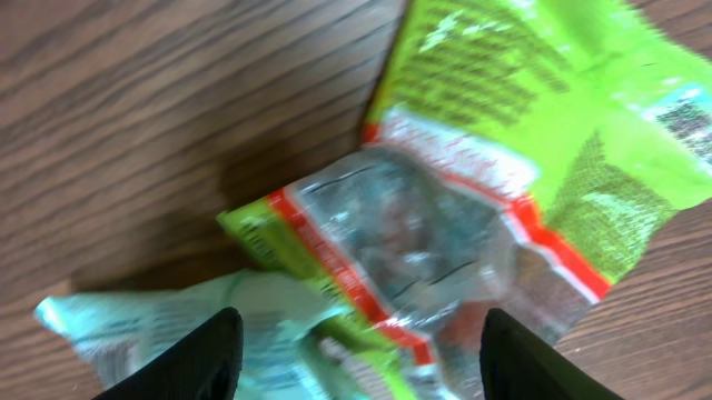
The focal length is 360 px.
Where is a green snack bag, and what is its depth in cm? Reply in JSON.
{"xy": [532, 160], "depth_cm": 10.9}
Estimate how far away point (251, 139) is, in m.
0.14
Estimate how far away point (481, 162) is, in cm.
10.9
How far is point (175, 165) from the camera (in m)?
0.14
